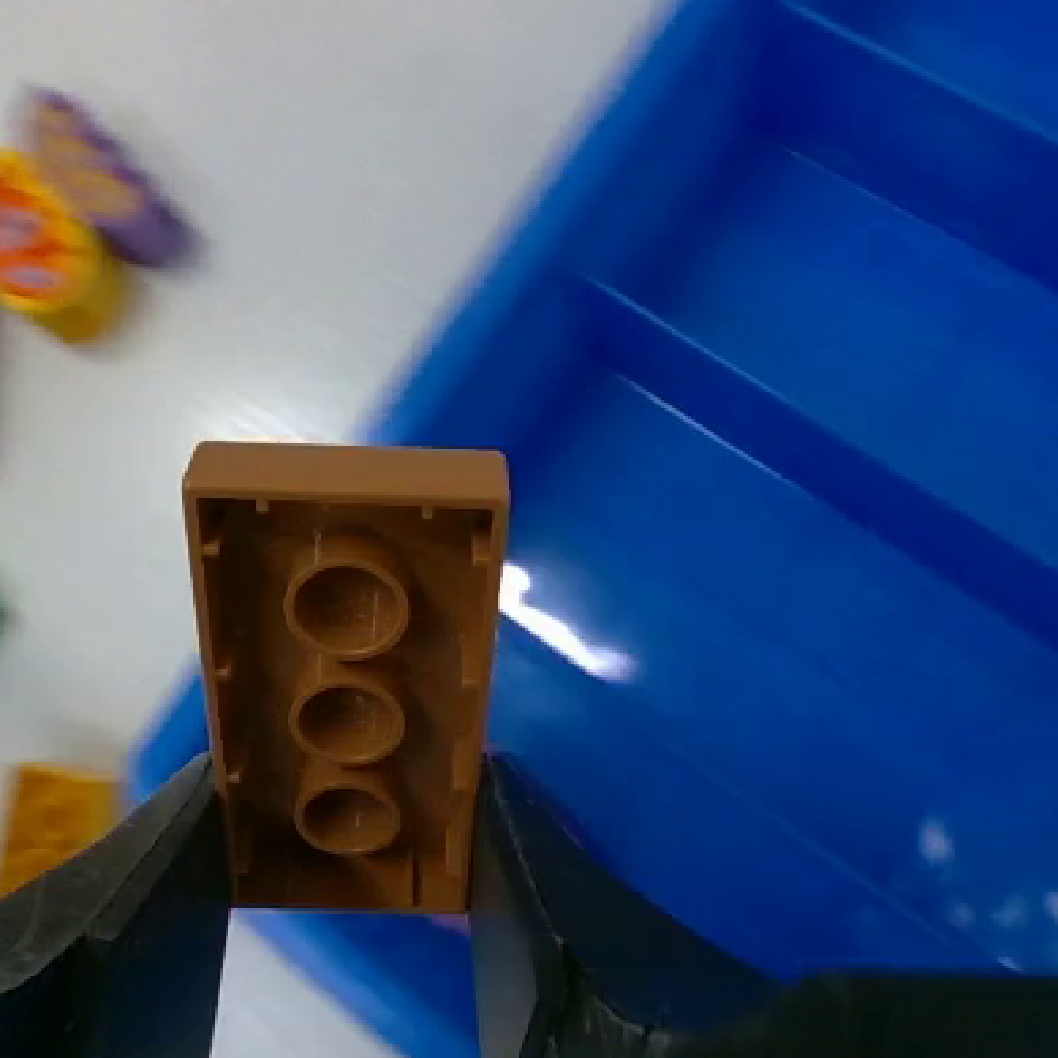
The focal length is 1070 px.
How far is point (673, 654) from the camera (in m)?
0.308
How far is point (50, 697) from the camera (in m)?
0.360
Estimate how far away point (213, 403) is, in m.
0.355
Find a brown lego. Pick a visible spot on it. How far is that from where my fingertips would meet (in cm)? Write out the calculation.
Where the fingertips would meet: pixel (348, 782), depth ≈ 14.9 cm
Brown lego: pixel (346, 675), depth ≈ 11.5 cm
Forward = object depth − fingertip depth = 11.5 − 14.9 = -3.4 cm
Right of the fingertips ≈ 0.1 cm
Down from the fingertips ≈ -1.6 cm
Distance = √(forward² + right² + down²) = √((-3.4)² + 0.1² + (-1.6)²) = 3.8 cm
